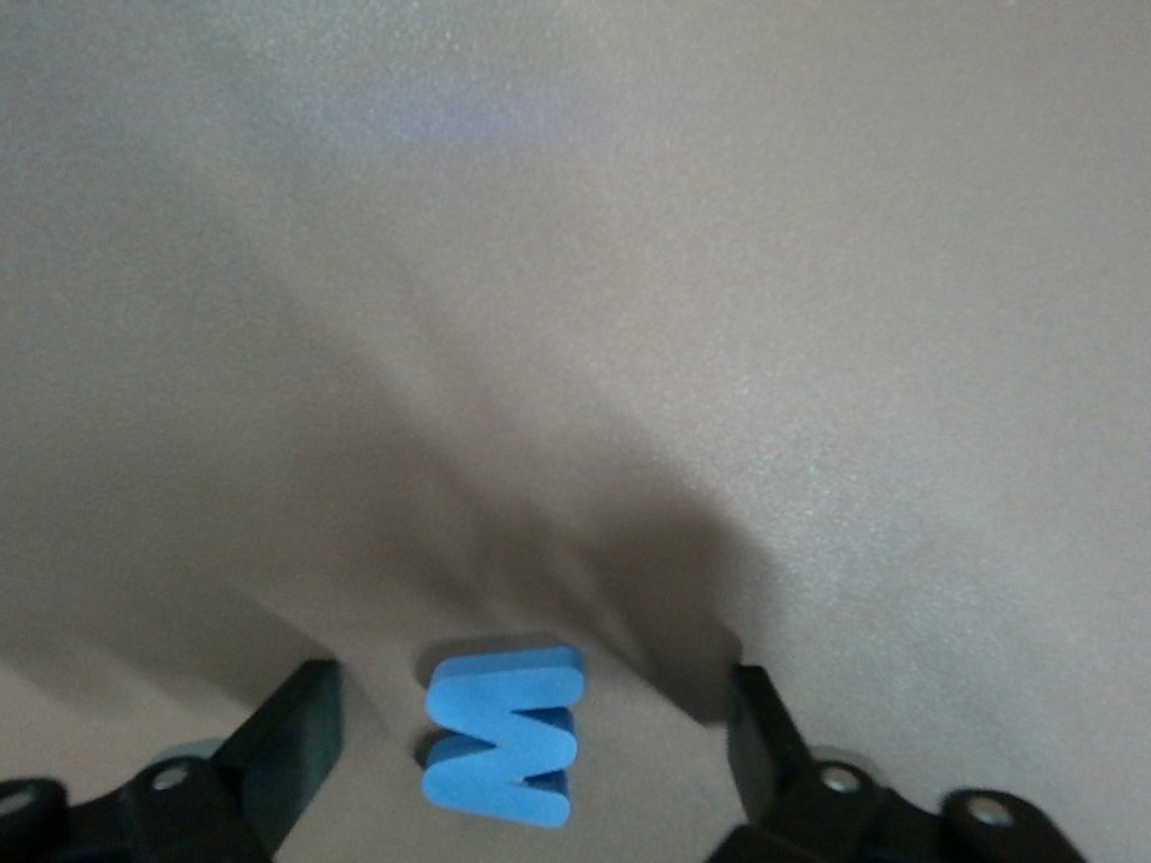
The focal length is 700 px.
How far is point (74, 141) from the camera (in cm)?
11.6
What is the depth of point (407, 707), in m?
0.144
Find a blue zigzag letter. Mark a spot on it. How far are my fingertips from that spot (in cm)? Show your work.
Where the fingertips would meet: pixel (537, 702), depth ≈ 16.4 cm
Blue zigzag letter: pixel (497, 768), depth ≈ 13.9 cm
Ahead = object depth - fingertip depth = 13.9 - 16.4 = -2.5 cm
Right of the fingertips ≈ -0.7 cm
Down from the fingertips ≈ 0.4 cm
Total distance = √(ahead² + right² + down²) = √((-2.5)² + (-0.7)² + 0.4²) = 2.6 cm
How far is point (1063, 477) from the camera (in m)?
0.141
